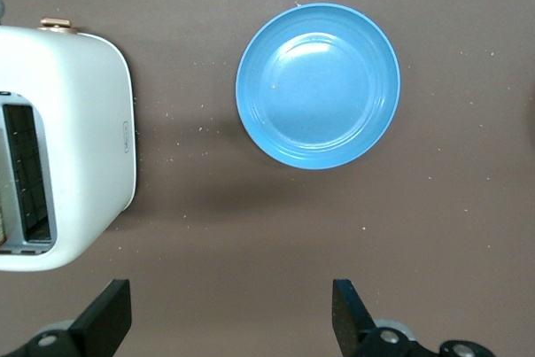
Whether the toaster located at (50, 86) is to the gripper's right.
Nope.

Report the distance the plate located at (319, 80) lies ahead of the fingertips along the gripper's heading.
Approximately 27.7 centimeters.

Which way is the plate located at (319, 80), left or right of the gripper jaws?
Right.

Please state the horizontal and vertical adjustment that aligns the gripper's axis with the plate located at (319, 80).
Right by 9.0 centimeters, up by 13.5 centimeters.

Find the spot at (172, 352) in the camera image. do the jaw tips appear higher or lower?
Higher.

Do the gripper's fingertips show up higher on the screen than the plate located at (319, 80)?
Nope.

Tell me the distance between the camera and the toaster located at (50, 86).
Approximately 27.8 centimeters.

